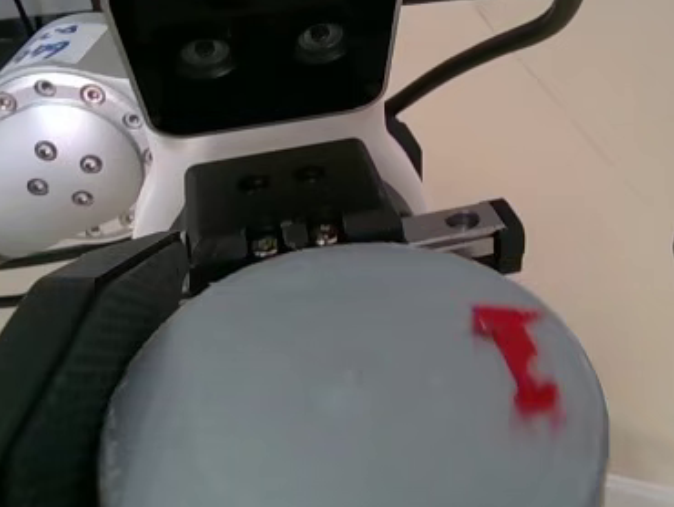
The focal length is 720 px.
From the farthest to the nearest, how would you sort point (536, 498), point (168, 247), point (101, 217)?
point (101, 217), point (168, 247), point (536, 498)

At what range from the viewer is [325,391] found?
0.235ft

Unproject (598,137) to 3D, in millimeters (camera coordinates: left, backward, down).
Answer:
(-180, -483, -80)

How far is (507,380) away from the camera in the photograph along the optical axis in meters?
0.071

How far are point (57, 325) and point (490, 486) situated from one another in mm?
41

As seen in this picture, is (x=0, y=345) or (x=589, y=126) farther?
(x=589, y=126)

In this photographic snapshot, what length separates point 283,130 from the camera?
0.138 m

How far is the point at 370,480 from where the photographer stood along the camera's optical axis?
65mm

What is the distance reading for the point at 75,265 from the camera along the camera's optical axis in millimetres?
79

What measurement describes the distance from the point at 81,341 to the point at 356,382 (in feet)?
0.084

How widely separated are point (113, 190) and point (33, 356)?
6.24 inches

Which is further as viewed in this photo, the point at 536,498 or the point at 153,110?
the point at 153,110

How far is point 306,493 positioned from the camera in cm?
6.5

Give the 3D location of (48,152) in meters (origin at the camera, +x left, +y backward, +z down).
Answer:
(0.081, -0.207, -0.029)

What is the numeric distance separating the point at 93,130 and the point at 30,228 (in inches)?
1.57

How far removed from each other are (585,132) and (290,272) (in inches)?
17.65

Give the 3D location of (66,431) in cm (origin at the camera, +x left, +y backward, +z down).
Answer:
(2.3, -6.4, 1.5)

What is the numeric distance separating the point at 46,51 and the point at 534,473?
0.635 feet

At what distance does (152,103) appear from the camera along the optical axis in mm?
120

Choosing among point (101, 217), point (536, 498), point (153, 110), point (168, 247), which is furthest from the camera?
point (101, 217)

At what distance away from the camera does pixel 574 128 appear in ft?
1.613

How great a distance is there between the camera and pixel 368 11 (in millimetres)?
112
